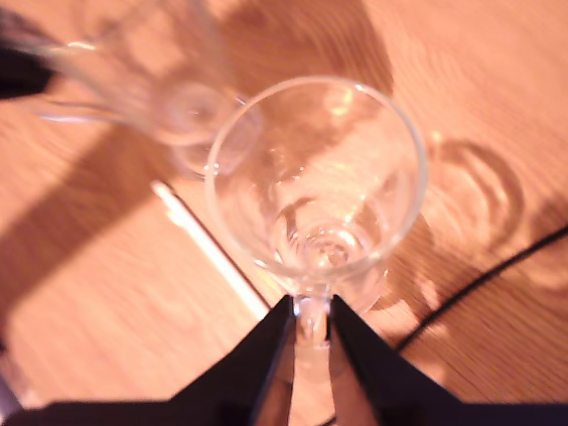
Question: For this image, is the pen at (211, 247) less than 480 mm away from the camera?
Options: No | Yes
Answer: Yes

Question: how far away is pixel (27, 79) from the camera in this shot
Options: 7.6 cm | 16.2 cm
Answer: 16.2 cm

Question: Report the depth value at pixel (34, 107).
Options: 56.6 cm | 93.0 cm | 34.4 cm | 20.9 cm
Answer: 34.4 cm

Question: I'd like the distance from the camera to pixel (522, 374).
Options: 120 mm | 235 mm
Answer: 235 mm

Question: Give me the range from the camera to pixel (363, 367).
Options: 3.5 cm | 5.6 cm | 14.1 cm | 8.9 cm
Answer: 8.9 cm

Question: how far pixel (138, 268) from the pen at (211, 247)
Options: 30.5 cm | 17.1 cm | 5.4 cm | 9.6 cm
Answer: 5.4 cm

